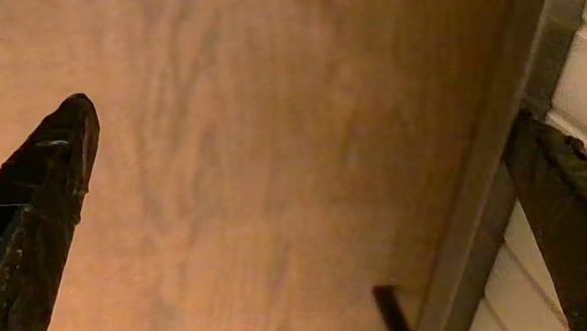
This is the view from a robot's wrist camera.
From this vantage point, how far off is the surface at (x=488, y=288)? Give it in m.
Its depth is about 0.343 m.

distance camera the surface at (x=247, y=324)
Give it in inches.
It's about 20.5 in away.

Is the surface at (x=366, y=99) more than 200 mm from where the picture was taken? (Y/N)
Y

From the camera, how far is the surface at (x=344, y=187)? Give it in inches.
It's 18.1 in away.

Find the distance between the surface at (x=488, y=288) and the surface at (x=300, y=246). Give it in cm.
I get 18.2 cm.

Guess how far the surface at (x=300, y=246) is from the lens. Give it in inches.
Depth: 19.1 in.

